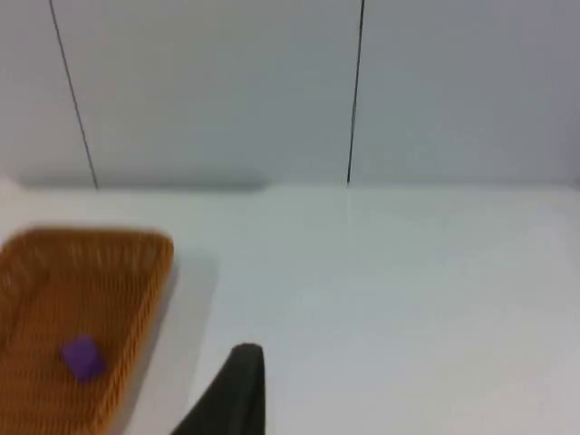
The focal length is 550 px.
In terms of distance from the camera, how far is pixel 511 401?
1.794 ft

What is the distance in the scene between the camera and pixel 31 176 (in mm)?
891

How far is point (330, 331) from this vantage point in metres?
0.621

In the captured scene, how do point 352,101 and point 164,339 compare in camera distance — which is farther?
point 352,101

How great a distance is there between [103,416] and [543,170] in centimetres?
70.6

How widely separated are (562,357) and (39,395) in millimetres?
536

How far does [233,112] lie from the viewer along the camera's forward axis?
803 mm

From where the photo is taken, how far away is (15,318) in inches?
24.61

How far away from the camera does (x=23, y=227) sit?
2.571ft

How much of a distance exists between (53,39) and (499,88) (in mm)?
607

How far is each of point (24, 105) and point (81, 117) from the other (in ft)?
0.268

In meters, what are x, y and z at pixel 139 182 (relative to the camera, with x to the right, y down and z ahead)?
(-0.240, -0.081, 0.890)

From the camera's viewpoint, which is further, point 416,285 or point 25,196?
point 25,196

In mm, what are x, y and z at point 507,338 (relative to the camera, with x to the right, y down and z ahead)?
(241, 116, 614)

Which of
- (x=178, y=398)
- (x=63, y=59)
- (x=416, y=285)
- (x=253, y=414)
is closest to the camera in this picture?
(x=253, y=414)

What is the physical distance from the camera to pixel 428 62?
2.439ft

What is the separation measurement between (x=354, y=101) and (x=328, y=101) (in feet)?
0.122

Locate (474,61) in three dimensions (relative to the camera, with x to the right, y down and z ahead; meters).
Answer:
(0.246, -0.229, 0.739)

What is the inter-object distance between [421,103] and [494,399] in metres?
0.417

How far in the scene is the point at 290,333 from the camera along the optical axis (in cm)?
61.8

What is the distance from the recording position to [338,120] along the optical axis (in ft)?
2.632

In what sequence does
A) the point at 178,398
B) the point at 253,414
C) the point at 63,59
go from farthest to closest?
the point at 63,59 → the point at 178,398 → the point at 253,414

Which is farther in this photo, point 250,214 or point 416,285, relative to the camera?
point 250,214
